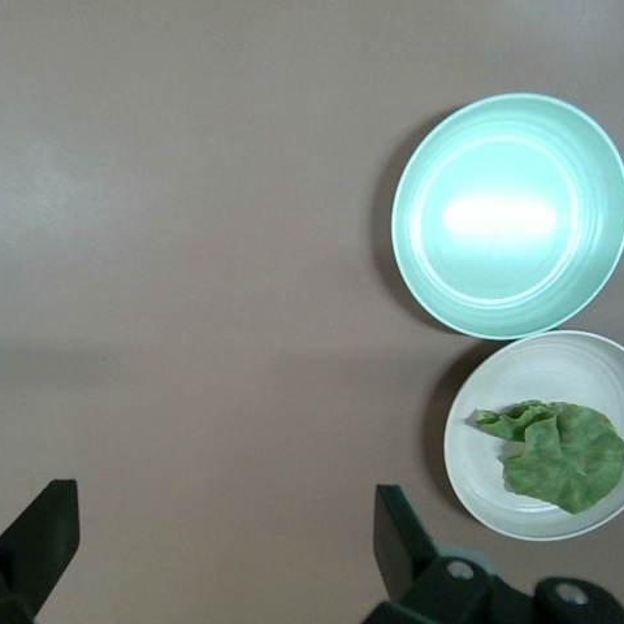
Q1. Which way should the camera pan to bring the pale mint-green plate at <510, 221> to the centre of the view, left or right?
A1. right

Q2. After giving the photo a quarter turn to the left, is the gripper above or below the wrinkled green lettuce?
A2. below

Q3. If someone slid the wrinkled green lettuce farther out on the gripper's same side, would it move right or left as seen by the camera?
A3. right

